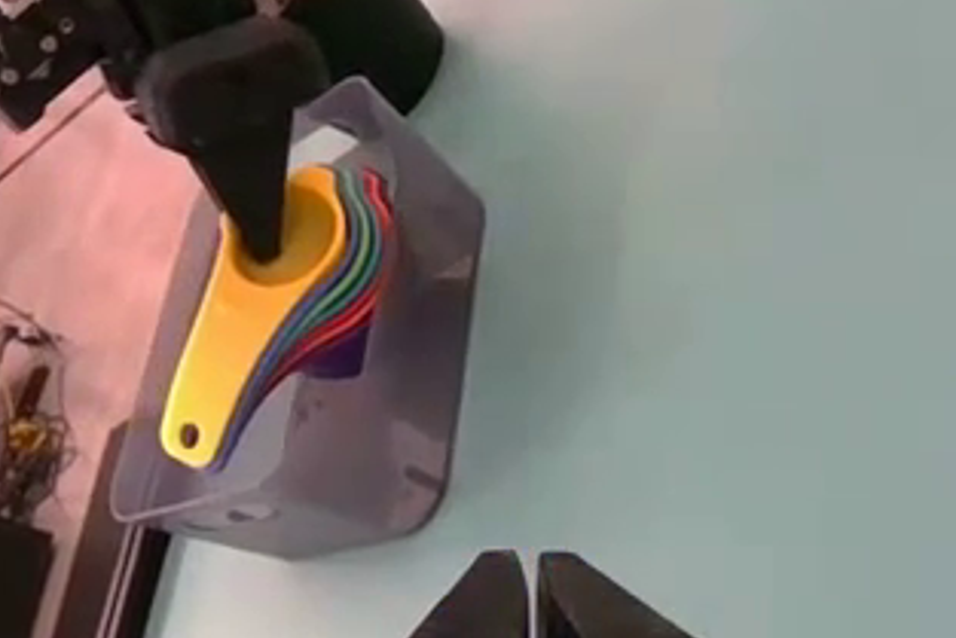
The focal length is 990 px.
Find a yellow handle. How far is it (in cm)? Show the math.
Position in the image: (258, 291)
Edge pixels: (162, 429), (328, 169)
Span in pixels = √((328 − 162)² + (429 − 169)²) = 308 px
Physical span ≈ 12.8 cm
Depth = focal length × physical span / span in pixels = 990 × 12.8 / 308 = 41.1 cm
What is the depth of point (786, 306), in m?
0.33
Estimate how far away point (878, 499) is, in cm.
28.0
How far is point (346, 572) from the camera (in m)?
0.43
